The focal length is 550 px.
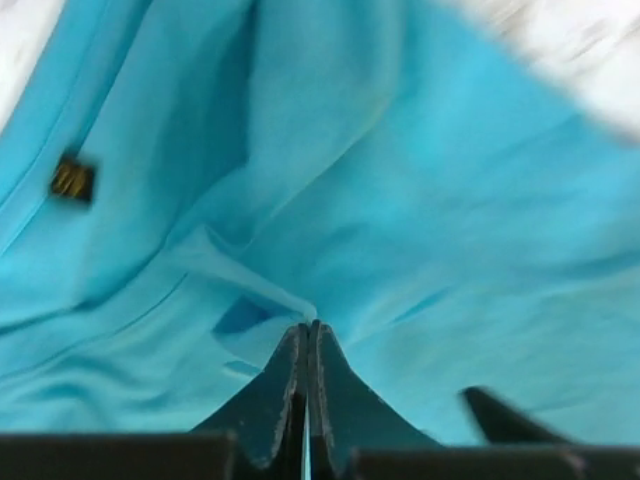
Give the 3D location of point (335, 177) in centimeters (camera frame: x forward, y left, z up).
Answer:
(23.0, -0.6, 2.6)

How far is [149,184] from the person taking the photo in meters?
0.197

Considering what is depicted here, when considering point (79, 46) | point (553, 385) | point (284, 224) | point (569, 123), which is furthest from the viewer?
point (553, 385)

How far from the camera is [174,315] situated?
23.1 centimetres

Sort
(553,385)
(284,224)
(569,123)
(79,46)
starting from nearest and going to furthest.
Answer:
1. (79,46)
2. (284,224)
3. (569,123)
4. (553,385)

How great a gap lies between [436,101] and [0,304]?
184 millimetres

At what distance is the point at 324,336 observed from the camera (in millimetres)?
133

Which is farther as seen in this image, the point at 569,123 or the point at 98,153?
the point at 569,123

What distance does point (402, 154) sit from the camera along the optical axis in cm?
23.1

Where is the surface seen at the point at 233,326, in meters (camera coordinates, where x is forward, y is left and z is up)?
(0.244, 0.039, -0.039)

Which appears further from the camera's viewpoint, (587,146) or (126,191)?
(587,146)

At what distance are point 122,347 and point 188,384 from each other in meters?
0.038

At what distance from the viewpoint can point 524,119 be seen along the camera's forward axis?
0.249 metres

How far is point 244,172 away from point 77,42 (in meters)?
0.072

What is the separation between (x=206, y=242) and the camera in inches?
8.64

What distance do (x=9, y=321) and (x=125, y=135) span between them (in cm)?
8.5

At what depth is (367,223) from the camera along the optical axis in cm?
24.3

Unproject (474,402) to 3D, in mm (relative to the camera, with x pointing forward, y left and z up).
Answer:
(260, -74, -78)

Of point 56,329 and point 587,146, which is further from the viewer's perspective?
point 587,146

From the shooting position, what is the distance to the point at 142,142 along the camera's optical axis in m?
0.187

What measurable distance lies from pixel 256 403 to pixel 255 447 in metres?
0.020

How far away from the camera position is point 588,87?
26.1 centimetres

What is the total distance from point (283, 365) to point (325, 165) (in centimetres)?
12.8
